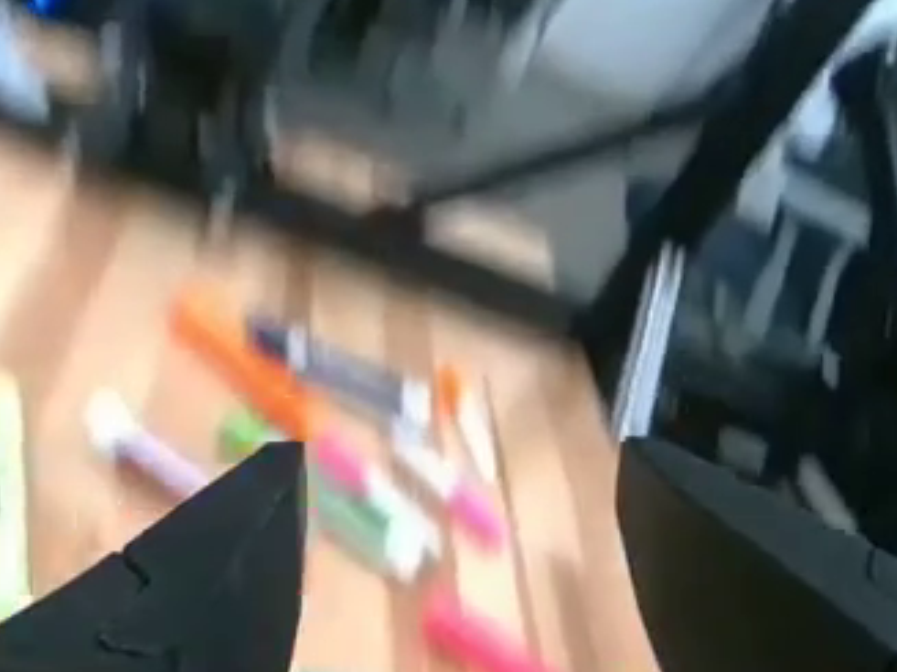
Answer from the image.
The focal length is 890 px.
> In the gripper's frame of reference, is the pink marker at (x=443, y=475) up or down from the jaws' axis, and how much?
down 19.6cm
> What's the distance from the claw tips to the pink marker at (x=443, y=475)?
40.3cm
